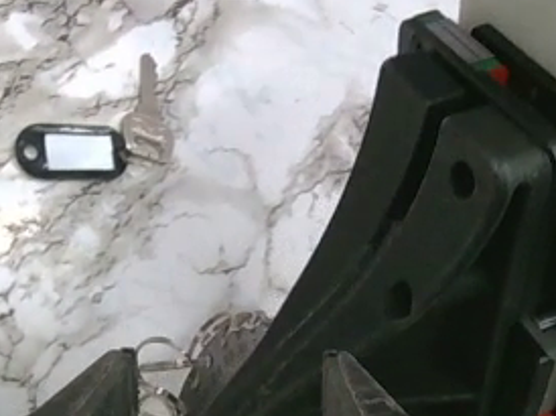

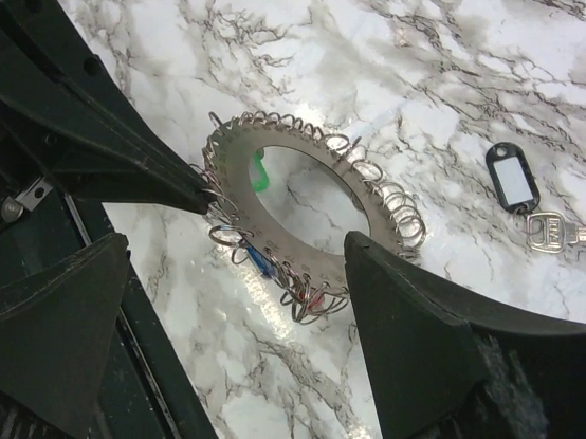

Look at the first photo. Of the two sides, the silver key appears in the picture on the left.
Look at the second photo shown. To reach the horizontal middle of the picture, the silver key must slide left.
